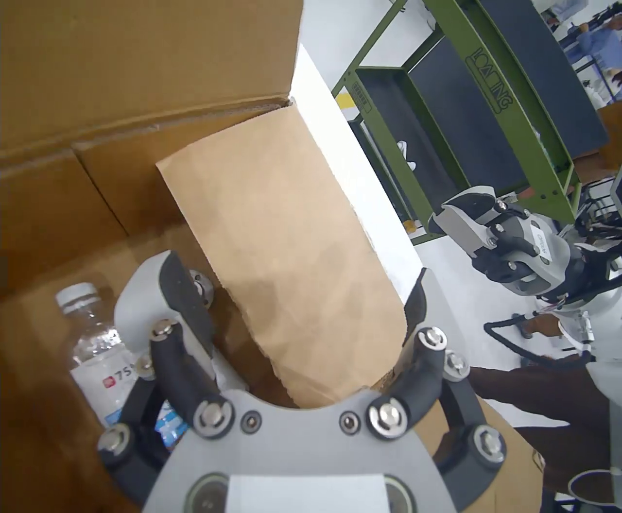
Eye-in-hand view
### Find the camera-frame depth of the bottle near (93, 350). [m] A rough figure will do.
Its depth is about 0.18 m.

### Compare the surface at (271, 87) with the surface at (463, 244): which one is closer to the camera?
Closer: the surface at (271, 87)

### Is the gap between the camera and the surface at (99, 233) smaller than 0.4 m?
Yes.

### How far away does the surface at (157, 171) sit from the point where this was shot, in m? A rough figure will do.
Looks like 0.17 m.

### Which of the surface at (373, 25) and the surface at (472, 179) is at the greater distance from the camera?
Looks like the surface at (373, 25).

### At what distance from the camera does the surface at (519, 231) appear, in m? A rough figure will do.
About 0.20 m.

